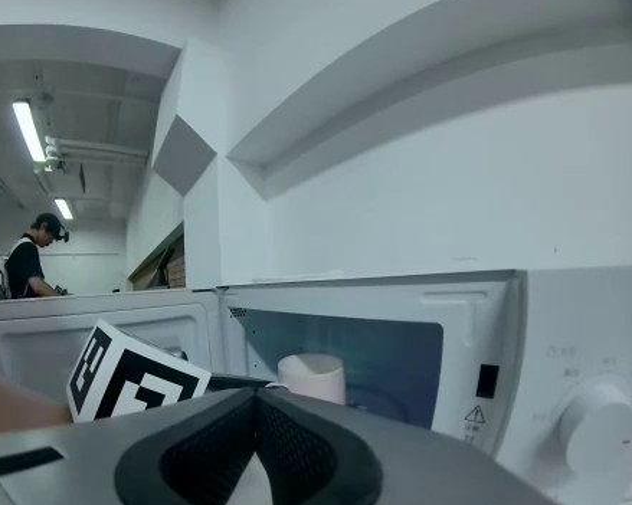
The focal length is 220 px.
Input: Next, the distance between the surface at (327,304) and the surface at (138,186). Answer in a sentence.
Output: The real-world distance between the surface at (327,304) and the surface at (138,186) is approximately 379.3 centimeters.
Input: Please report the distance between the lens and the surface at (393,153). Answer in a sentence.
Output: The surface at (393,153) lies at roughly 50.7 centimeters from the camera.
Input: If I drew a straight line from the surface at (393,153) to the surface at (91,184), how long would it be? Answer in a sentence.
Output: Measured in 3D, the distance from the surface at (393,153) to the surface at (91,184) is 480.7 centimeters.
